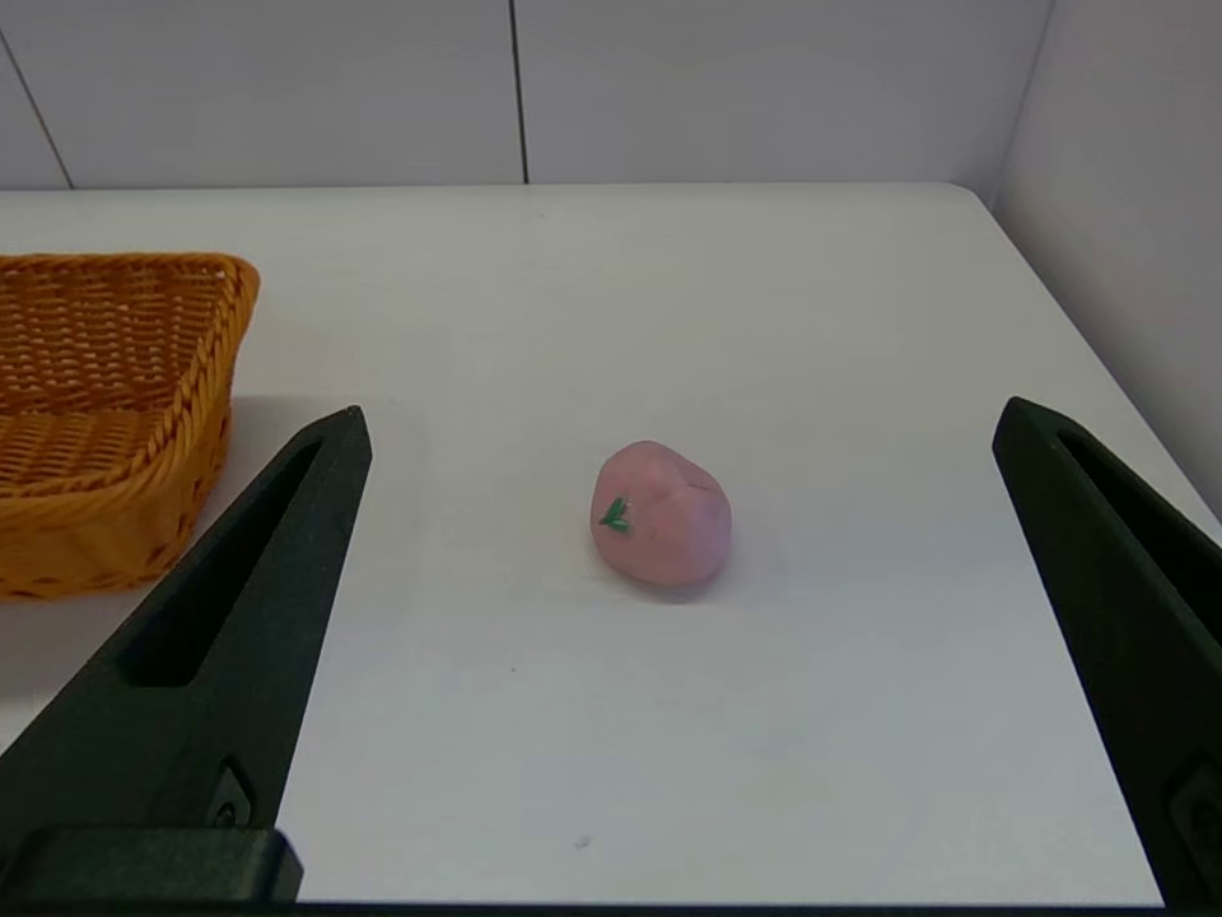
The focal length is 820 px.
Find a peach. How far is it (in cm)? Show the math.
Location: (662, 513)
Edge pixels: (594, 486), (729, 553)
Apparent span = √((729 - 594)² + (553 - 486)²) = 151 px
True span ≈ 5.9 cm
Depth = focal length · true span / apparent span = 820 · 5.9 / 151 = 32.0 cm
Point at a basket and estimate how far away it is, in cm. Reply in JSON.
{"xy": [7, 420], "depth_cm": 41.7}
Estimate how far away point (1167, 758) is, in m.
0.082
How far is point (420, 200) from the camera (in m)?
0.651
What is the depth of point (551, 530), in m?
0.357
